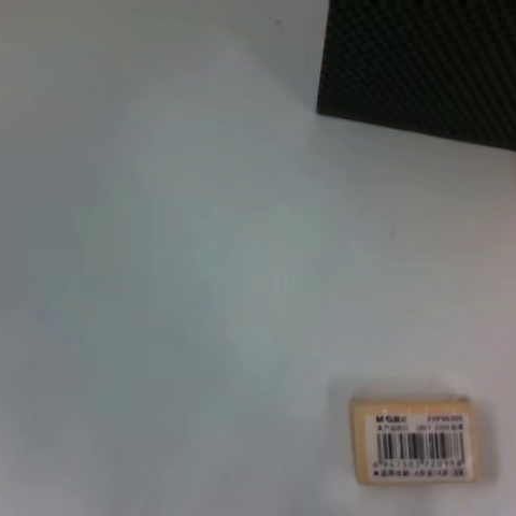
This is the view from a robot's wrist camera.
Do you know how wide the eraser at (412, 439) is in centimetres?
2.2 centimeters
what is distance of the eraser at (412, 439) to the camera
[centimetres]
17.3 centimeters
The eraser at (412, 439) — real length in centimetres?
3.2 centimeters
